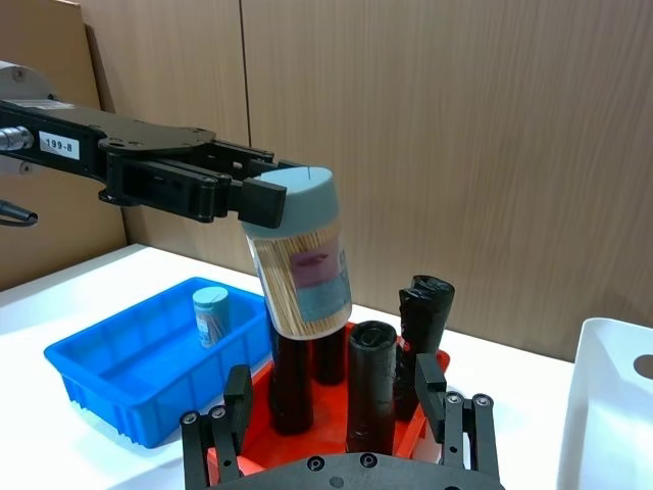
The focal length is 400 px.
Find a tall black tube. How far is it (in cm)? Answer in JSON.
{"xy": [372, 339], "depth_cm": 33.5}
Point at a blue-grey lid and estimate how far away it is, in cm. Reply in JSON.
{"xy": [207, 296], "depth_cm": 56.2}
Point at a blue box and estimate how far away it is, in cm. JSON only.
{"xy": [139, 368], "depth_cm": 54.5}
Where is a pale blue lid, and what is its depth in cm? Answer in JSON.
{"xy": [311, 198], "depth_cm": 18.3}
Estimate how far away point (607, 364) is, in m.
0.454
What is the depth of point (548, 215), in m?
0.511
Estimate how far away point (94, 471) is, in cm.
40.2
